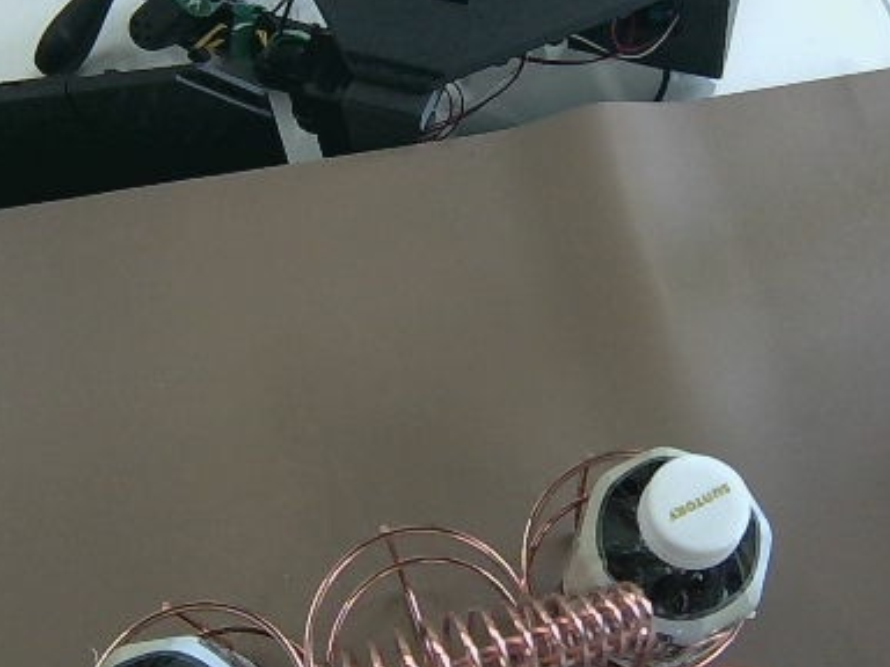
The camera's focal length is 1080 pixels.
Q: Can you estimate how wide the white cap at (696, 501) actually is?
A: Measured across, the white cap at (696, 501) comes to 0.030 m.
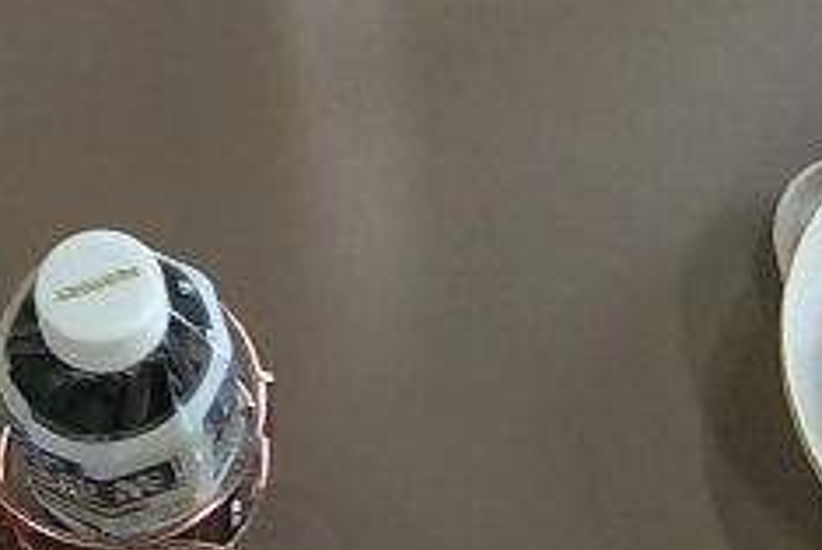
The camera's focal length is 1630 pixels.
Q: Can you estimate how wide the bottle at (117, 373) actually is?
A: Measured across, the bottle at (117, 373) comes to 0.058 m.
